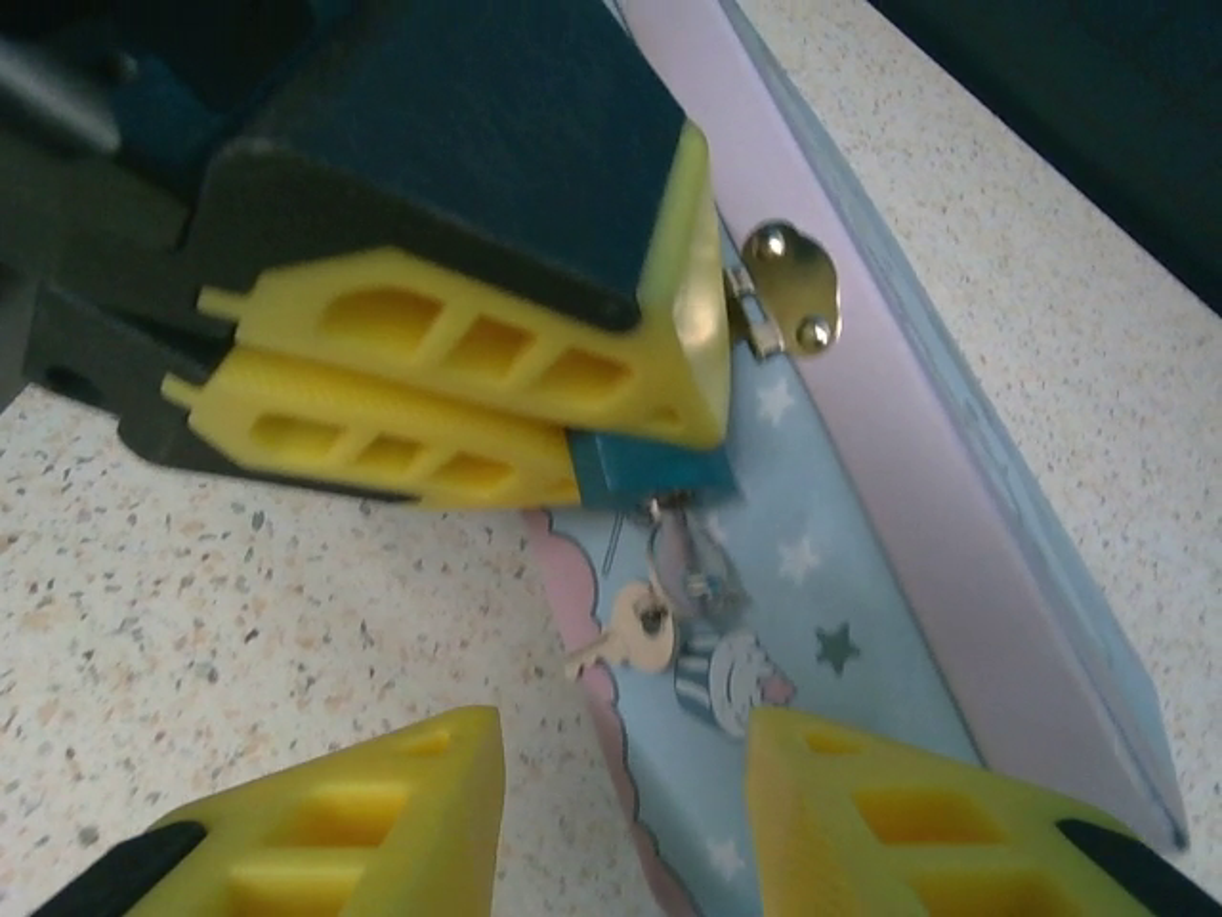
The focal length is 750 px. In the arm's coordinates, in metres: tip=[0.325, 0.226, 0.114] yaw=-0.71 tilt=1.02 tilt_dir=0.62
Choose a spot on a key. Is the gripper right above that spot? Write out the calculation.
Key: pixel (638, 639)
Spot straight below the gripper: (470, 811)
Offset right in the picture ≈ 0.011 m
Offset up in the picture ≈ 0.020 m
Picture right, in the arm's axes = (cos(yaw), sin(yaw)) = (cos(-0.71), sin(-0.71)) = (0.758, -0.652)
Picture up, in the arm's axes = (-sin(yaw), cos(yaw)) = (0.652, 0.758)
Move = offset right · picture right + offset up · picture up = 0.011 · (0.758, -0.652) + 0.020 · (0.652, 0.758) = (0.021, 0.008) m
New position = tip + move = (0.325, 0.226) + (0.021, 0.008) = (0.346, 0.234) m
Length of the move = √(0.021² + 0.008²) = 0.022 m
Lined up (within 0.02 m)? 0.022 ≥ 0.02, so no
